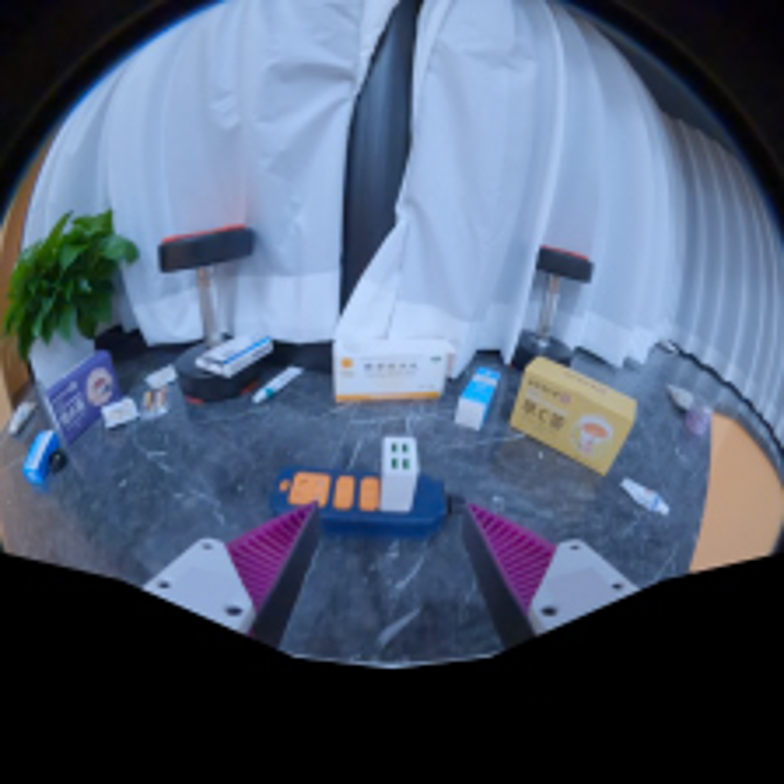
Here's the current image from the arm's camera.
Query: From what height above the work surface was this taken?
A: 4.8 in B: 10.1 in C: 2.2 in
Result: B
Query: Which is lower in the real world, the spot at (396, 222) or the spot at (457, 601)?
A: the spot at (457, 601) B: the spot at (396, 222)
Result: A
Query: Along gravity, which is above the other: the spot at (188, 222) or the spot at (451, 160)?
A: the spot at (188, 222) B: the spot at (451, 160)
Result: B
